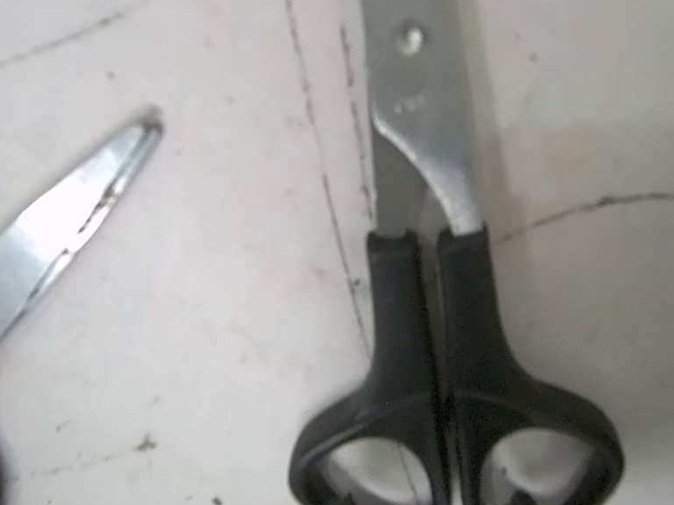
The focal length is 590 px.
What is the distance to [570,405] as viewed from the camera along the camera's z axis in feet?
0.299

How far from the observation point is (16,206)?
0.092m

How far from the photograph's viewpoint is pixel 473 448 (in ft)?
0.300

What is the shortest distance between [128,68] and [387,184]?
36mm

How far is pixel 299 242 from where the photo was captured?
0.088 m

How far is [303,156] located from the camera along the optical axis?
81 mm

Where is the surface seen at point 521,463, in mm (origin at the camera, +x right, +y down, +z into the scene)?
(32, 33, 100)

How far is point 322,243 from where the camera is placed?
0.285 feet

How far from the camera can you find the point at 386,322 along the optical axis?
0.280ft

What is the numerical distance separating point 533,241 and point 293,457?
0.176 ft

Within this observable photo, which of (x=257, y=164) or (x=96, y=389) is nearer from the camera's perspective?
(x=257, y=164)

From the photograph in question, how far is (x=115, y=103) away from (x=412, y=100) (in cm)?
3.9

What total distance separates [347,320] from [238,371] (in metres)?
0.021

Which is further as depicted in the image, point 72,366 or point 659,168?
point 72,366

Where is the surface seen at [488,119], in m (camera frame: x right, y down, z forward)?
(0.020, -0.016, 0.074)

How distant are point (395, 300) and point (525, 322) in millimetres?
21

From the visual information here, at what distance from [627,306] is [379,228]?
39 millimetres

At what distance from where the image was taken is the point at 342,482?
11.0cm

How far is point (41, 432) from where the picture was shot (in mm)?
114

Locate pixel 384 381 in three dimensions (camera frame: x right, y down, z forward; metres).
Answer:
(0.008, 0.017, 0.089)

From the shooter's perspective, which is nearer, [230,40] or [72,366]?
[230,40]
